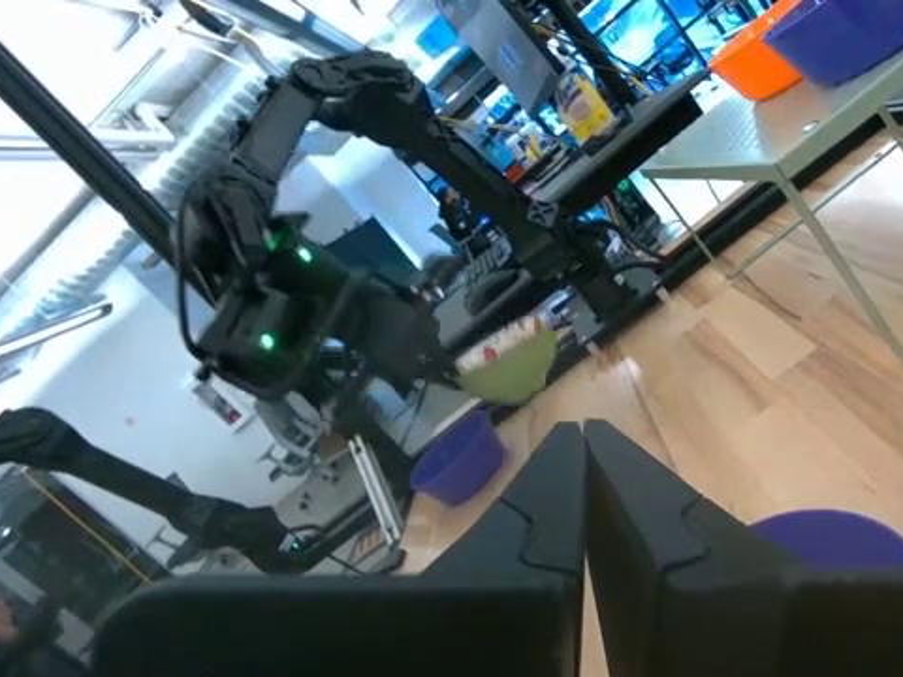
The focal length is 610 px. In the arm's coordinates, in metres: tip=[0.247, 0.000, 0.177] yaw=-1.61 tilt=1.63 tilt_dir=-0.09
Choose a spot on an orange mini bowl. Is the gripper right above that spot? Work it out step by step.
Orange mini bowl: pixel (753, 68)
Spot straight below the gripper: below the picture
Offset right in the picture ≈ 0.199 m
Offset up in the picture ≈ 0.397 m
Picture right, in the arm's axes = (cos(yaw), sin(yaw)) = (cos(-1.61), sin(-1.61)) = (-0.039, -0.999)
Picture up, in the arm's axes = (-sin(yaw), cos(yaw)) = (0.999, -0.039)
Move = offset right * picture right + offset up * picture up = 0.199 * (-0.039, -0.999) + 0.397 * (0.999, -0.039) = (0.389, -0.214) m
New position = tip + move = (0.247, 0.000) + (0.389, -0.214) = (0.636, -0.214) m
Length of the move = sqrt(0.389^2 + (-0.214)^2) = 0.444 m
Lined up (within 0.02 m)? 0.444 >= 0.02, so no
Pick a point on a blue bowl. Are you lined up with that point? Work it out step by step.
Blue bowl: pixel (838, 36)
Spot straight below the gripper: below the picture
Offset right in the picture ≈ 0.203 m
Offset up in the picture ≈ 0.279 m
Picture right, in the arm's axes = (cos(yaw), sin(yaw)) = (cos(-1.61), sin(-1.61)) = (-0.039, -0.999)
Picture up, in the arm's axes = (-sin(yaw), cos(yaw)) = (0.999, -0.039)
Move = offset right * picture right + offset up * picture up = 0.203 * (-0.039, -0.999) + 0.279 * (0.999, -0.039) = (0.271, -0.214) m
New position = tip + move = (0.247, 0.000) + (0.271, -0.214) = (0.518, -0.214) m
Length of the move = sqrt(0.271^2 + (-0.214)^2) = 0.345 m
Lined up (within 0.02 m)? 0.345 >= 0.02, so no
